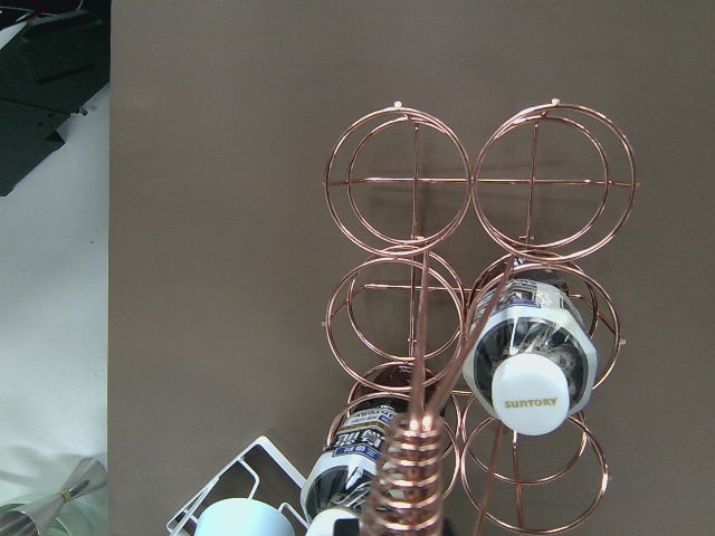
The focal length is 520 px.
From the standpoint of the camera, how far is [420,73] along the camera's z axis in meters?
0.411

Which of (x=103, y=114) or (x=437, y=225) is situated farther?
(x=103, y=114)

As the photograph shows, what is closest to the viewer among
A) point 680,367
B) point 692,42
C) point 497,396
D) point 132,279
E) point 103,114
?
point 497,396

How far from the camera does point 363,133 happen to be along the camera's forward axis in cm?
42.4

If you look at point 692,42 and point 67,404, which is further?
point 67,404

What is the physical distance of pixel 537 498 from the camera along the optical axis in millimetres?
441

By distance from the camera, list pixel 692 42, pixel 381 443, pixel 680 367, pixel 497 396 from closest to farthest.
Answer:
pixel 497 396
pixel 381 443
pixel 692 42
pixel 680 367

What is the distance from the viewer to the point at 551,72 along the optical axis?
0.397m

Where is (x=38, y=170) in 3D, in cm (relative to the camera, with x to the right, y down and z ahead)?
(-35.9, -11.3, 58.3)

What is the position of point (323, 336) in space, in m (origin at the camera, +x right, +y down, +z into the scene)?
(-0.030, 0.057, 0.451)

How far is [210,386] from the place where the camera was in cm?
47.2

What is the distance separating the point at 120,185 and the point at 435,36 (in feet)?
0.971

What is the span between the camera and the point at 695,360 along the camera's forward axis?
1.339 feet

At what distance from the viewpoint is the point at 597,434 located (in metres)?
0.428

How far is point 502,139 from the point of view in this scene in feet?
1.341

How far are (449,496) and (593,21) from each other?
0.401 metres

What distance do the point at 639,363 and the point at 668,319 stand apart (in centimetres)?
4.1

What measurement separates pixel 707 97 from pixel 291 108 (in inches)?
12.53

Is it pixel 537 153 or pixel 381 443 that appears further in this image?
pixel 537 153

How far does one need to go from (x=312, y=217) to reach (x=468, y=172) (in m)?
0.133

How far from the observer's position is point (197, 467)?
0.485 meters

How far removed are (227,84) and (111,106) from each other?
0.107 m

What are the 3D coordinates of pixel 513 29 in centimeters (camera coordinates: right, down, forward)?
(11.9, -18.5, 39.7)
